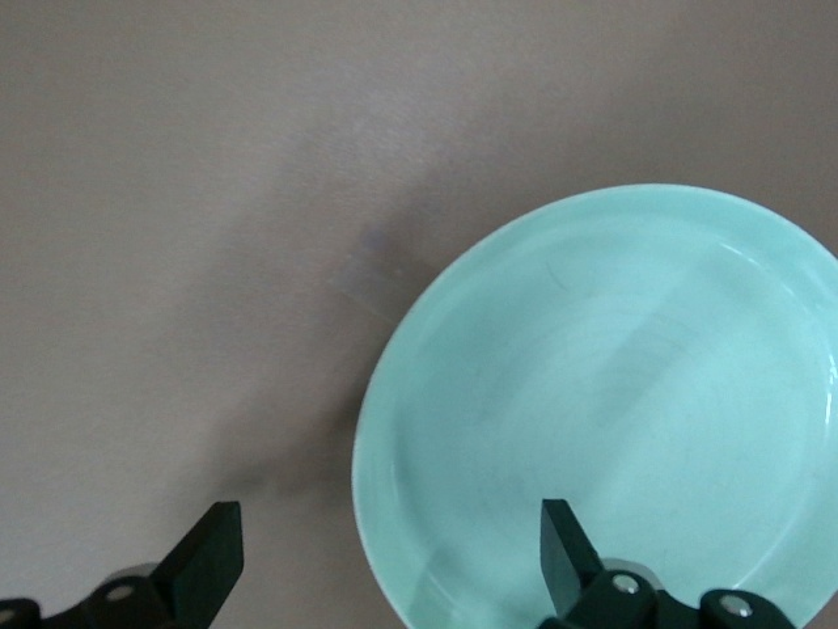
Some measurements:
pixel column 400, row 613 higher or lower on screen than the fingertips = Lower
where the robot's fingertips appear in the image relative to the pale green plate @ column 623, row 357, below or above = Below
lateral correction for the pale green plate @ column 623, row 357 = Right
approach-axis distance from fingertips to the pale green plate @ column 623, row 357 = 1 cm
